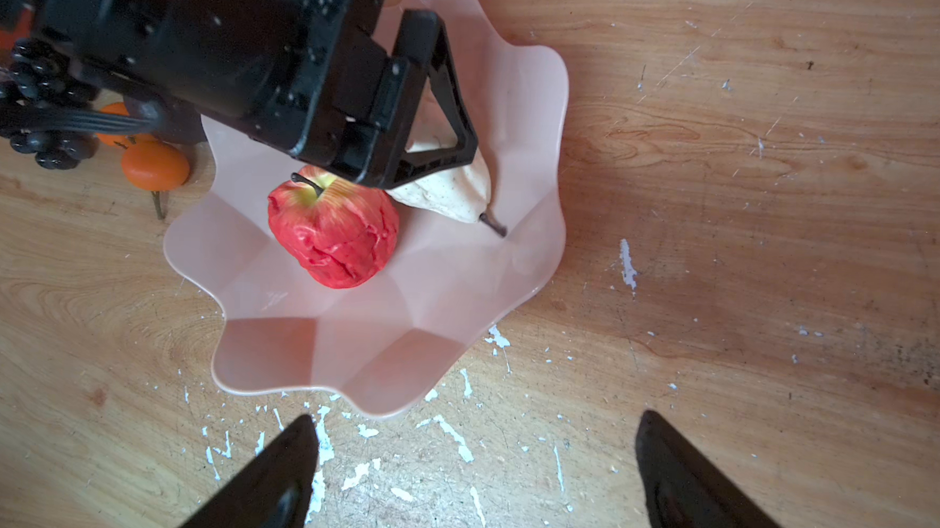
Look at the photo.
Input: Which of the small orange located at (115, 140) or the wrinkled red apple could a straight wire from the camera reach using the shorter length?
Output: the wrinkled red apple
Input: Someone meant to say 'the left one' of the wrinkled red apple and the small orange located at (115, 140), as the camera sees them, but said 'the right one' by mistake. Which did they intend, the small orange located at (115, 140) or the wrinkled red apple?
Output: the small orange
Input: If I'm looking into the lens and want the wrinkled red apple moved next to the small orange located at (115, 140), do I move it to my left or right?
Output: right
Input: Would the wrinkled red apple need a longer hook than the small orange located at (115, 140) to pull it in to the camera?
Output: no
